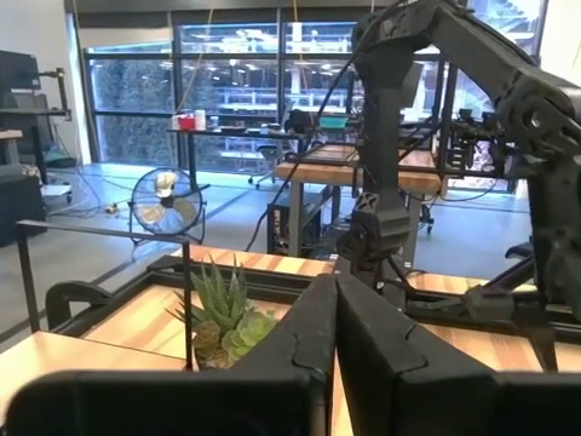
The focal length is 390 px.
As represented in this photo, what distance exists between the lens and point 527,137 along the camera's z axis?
0.338 metres

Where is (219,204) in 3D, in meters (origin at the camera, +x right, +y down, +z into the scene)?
(-0.698, -0.136, 3.917)

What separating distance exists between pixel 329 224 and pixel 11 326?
1.953 m

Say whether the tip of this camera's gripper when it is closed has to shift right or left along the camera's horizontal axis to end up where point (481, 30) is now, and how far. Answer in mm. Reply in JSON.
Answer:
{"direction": "right", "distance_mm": 185}

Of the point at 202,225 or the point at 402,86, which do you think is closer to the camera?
the point at 402,86

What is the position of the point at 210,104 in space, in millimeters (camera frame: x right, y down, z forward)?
(-935, -1318, 4612)

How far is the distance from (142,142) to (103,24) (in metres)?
1.411

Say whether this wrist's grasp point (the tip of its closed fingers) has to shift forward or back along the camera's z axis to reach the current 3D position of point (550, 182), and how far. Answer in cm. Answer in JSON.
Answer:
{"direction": "forward", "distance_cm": 22.5}

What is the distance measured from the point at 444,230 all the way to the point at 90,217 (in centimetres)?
318.7

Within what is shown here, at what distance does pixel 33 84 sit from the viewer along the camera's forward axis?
3804 mm

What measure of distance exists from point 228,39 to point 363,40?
14.279ft

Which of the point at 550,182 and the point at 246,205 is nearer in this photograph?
the point at 550,182

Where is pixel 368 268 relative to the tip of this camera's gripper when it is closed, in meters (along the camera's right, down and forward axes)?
(0.104, 0.055, 0.476)

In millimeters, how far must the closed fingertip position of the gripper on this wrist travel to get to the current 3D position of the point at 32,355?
445

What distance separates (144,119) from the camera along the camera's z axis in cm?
483.7

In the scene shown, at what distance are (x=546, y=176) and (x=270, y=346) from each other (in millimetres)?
360

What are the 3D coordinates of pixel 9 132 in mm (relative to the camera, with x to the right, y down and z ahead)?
(-2300, -697, 3261)

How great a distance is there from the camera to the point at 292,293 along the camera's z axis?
629 mm

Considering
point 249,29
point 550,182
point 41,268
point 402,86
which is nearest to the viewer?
point 550,182

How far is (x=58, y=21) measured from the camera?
15.279 feet

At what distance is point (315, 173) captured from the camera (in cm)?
184.9

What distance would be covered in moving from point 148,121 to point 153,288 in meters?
4.608

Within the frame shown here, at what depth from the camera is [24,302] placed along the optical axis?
2.259 metres

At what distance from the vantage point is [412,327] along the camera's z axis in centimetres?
7.1

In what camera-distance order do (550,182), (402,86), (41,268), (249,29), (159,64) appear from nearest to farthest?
(550,182), (402,86), (41,268), (249,29), (159,64)

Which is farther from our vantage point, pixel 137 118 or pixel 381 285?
pixel 137 118

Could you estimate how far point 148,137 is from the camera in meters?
4.865
